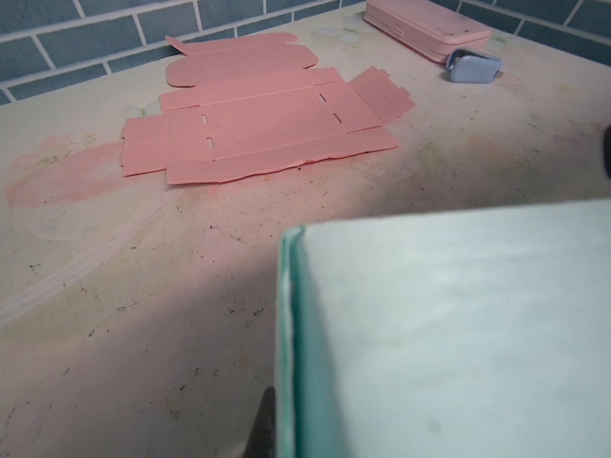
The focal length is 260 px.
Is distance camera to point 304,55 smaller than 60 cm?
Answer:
yep
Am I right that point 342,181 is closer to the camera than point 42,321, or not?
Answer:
nope
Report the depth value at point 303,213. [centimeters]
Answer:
Along the camera's viewing axis, point 303,213 is 22.5 cm out.
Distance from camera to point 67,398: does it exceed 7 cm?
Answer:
yep
